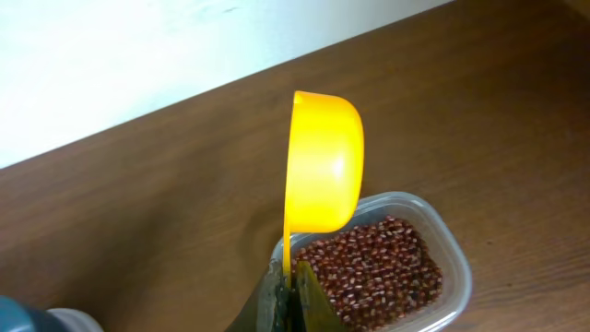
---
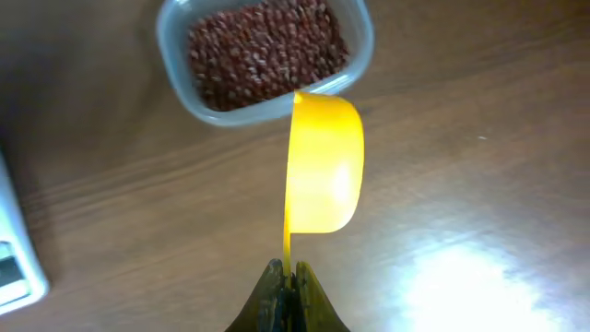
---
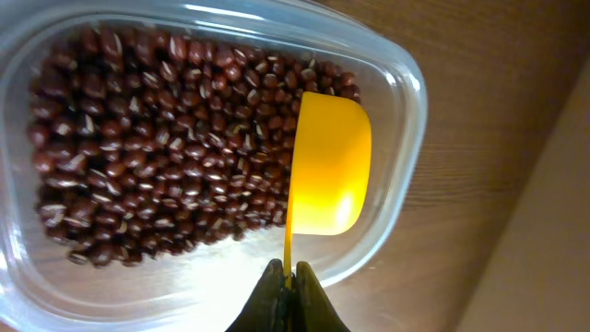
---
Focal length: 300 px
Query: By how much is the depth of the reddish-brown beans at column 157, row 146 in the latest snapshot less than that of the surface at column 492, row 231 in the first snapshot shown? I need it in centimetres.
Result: 20.8 cm.
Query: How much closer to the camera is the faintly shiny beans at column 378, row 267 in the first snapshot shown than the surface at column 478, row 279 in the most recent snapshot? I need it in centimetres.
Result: 17.8 cm.
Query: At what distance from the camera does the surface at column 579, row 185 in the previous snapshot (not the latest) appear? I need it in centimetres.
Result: 29.9 cm.
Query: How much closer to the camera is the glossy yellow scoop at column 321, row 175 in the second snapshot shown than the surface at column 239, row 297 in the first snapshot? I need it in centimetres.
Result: 23.7 cm.
